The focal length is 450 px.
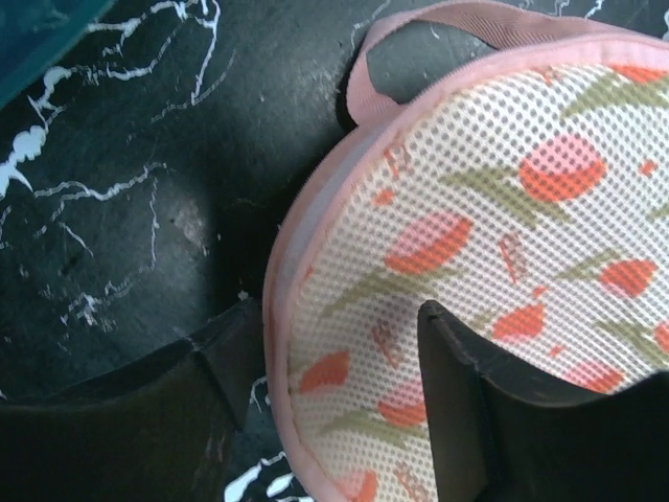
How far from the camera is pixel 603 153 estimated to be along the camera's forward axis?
0.457 feet

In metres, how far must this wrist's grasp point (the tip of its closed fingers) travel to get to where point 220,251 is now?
0.067

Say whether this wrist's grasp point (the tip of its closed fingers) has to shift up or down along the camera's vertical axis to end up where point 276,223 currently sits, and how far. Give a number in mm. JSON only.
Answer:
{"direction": "up", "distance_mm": 31}

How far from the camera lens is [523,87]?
0.424ft

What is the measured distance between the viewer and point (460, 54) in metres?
0.186

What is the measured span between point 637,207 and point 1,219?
0.232 metres

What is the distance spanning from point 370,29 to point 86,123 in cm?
11.4

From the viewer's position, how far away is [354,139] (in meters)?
0.149

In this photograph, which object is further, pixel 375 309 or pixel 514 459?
pixel 375 309

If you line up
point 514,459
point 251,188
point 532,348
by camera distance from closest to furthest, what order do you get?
point 514,459, point 532,348, point 251,188

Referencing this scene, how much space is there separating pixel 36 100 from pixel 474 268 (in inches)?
6.58

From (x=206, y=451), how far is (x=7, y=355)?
0.142m

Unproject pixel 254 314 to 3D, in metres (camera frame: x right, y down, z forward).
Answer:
(-0.024, 0.019, 0.139)

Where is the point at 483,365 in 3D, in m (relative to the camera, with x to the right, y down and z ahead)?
(0.029, 0.022, 0.086)

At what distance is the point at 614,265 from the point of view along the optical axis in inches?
6.14

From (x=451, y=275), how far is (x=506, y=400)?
8.6cm

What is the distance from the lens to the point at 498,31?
7.32 inches

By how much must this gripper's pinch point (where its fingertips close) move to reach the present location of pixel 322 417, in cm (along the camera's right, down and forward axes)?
(-0.5, 3.7, 0.4)

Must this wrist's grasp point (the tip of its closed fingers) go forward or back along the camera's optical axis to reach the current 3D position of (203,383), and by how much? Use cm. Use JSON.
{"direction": "back", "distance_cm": 5.5}

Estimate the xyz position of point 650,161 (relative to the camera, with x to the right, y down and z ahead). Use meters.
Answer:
(0.105, -0.030, 0.143)

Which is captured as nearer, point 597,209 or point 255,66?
point 597,209

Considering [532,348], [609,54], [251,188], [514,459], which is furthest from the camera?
[251,188]

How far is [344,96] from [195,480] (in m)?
0.146

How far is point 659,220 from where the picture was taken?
15.2 cm

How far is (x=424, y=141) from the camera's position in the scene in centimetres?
13.0

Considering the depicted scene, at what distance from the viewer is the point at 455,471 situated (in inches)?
3.61

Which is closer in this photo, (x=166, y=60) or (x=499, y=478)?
(x=499, y=478)
